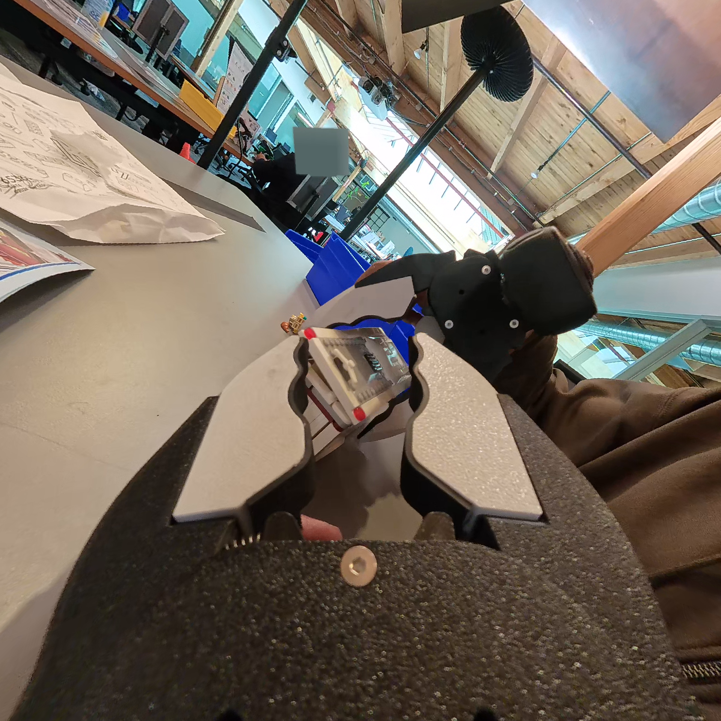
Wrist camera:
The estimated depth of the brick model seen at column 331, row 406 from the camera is 17.6 cm.
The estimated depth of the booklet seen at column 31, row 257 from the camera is 14.0 cm.
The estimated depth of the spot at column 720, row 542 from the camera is 20.7 cm.
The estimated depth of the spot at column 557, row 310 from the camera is 12.3 cm.
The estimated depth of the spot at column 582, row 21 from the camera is 156.6 cm.
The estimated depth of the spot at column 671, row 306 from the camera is 286.6 cm.
